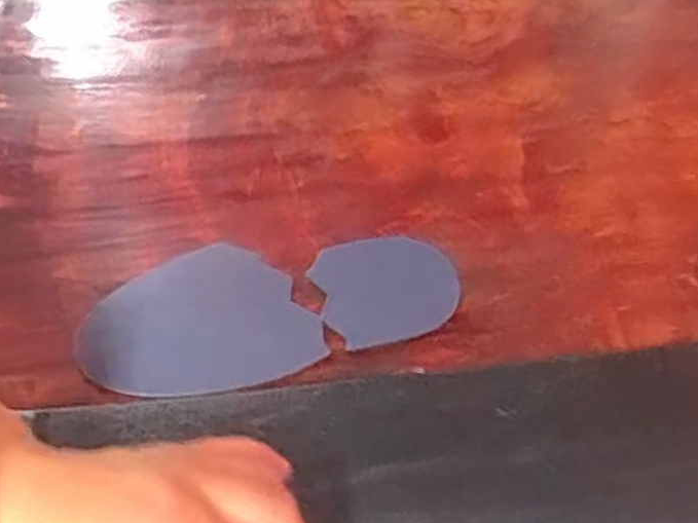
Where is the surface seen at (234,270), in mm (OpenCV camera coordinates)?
(-67, 5, 468)

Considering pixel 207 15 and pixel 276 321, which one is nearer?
pixel 276 321

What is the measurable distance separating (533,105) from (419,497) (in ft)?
1.06

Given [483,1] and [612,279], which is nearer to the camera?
[612,279]

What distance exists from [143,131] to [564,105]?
30.4cm

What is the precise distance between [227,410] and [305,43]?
1.084ft

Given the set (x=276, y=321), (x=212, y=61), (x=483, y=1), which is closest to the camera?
(x=276, y=321)

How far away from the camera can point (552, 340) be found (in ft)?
1.44

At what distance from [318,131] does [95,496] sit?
0.33m

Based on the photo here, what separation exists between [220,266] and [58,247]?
0.10 m

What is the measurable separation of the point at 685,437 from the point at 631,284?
10.6 centimetres

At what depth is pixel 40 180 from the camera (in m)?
0.51

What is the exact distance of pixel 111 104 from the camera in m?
0.57

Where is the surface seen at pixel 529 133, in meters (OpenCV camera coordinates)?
(0.127, -0.090, 0.562)

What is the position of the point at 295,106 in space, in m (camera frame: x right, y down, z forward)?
(-0.038, -0.111, 0.571)

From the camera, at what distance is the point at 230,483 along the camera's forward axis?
299 mm

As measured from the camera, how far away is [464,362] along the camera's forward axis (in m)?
0.43

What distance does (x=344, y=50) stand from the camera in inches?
24.18

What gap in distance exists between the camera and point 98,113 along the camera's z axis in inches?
22.03

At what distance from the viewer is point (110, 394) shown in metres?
0.41

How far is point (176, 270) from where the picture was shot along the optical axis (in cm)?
46.8

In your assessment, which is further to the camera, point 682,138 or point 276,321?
point 682,138

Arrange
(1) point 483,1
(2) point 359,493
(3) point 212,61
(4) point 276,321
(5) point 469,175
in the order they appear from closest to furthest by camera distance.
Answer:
(2) point 359,493
(4) point 276,321
(5) point 469,175
(3) point 212,61
(1) point 483,1
